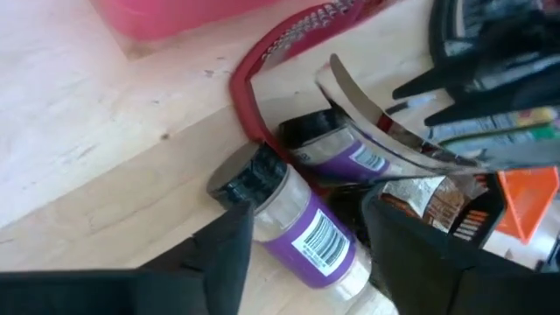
Query: How far in the gripper's pointing direction does the purple-labelled spice jar at (297, 222) lie beyond the fingertips, in mm?
Result: 38
Query: Compute the x-y correction (end-effector frame, no approach) needed to point the gripper at the purple-labelled spice jar at (297, 222). Report lengths in mm.
Result: 2 left and 30 down
